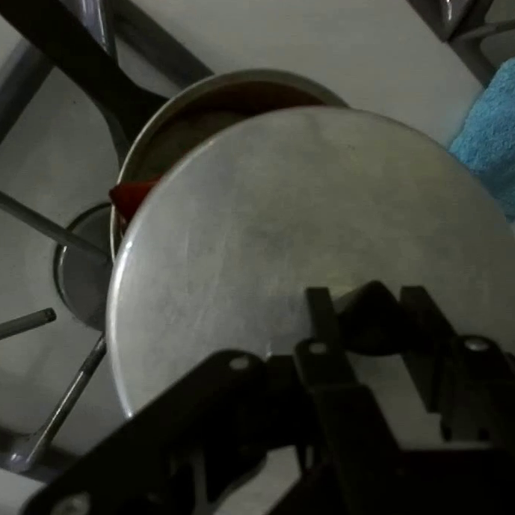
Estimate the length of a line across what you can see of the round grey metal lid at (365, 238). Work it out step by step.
True size ≈ 13.6 cm
Opposite edges: (113, 273), (504, 219)
Size in the image = √((504 − 113)² + (273 − 219)²) = 395 px
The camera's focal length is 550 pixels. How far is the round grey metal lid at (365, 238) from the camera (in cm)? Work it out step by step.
Distance = focal length × true size / size in the image = 550 × 13.6 / 395 = 18.9 cm
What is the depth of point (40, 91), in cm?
30.7
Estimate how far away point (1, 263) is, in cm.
31.8
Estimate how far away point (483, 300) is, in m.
0.19
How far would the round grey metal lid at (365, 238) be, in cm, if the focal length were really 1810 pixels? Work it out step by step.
Distance = focal length × true size / size in the image = 1810 × 13.6 / 395 = 62.3 cm
